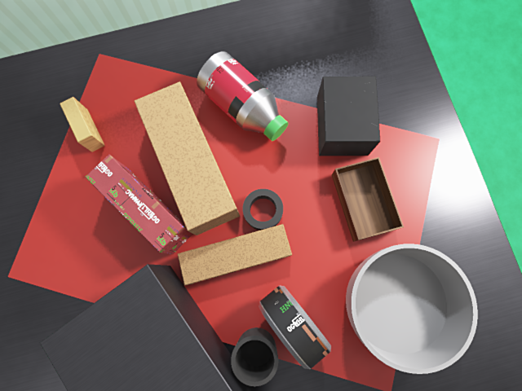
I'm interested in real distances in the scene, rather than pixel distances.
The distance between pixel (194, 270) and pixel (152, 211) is 3 in.
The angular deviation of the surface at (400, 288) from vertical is 90°.
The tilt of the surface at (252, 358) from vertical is 90°.
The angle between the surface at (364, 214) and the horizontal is 0°.
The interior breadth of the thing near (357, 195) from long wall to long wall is 2 in.
